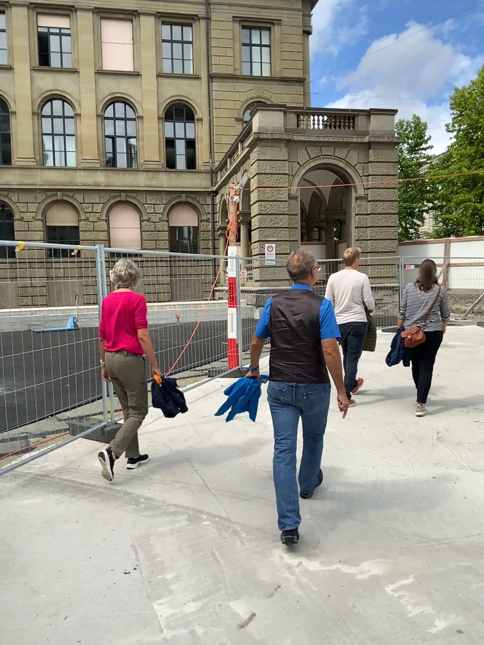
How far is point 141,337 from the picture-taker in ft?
14.4

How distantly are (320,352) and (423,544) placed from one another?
1219mm

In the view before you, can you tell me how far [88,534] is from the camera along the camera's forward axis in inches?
132

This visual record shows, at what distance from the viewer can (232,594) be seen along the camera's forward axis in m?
2.64

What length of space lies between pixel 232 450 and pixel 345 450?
39.4 inches

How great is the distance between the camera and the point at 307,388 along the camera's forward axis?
3.20 meters

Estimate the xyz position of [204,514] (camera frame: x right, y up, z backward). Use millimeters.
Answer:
(-257, -1283, -3555)

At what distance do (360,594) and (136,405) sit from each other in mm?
2397

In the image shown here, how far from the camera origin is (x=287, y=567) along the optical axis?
286 cm

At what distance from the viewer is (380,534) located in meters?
3.16

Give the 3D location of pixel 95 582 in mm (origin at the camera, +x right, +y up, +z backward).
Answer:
(-774, -1375, -2820)

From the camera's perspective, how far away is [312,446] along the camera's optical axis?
364 cm

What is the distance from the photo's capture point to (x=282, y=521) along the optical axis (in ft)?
10.0

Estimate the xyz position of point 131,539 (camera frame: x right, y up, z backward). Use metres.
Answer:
(-0.68, -1.33, -3.26)

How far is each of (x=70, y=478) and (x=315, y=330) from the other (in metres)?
2.52

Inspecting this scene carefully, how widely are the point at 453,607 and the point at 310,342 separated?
1.50 meters

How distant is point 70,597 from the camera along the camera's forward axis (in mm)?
2703
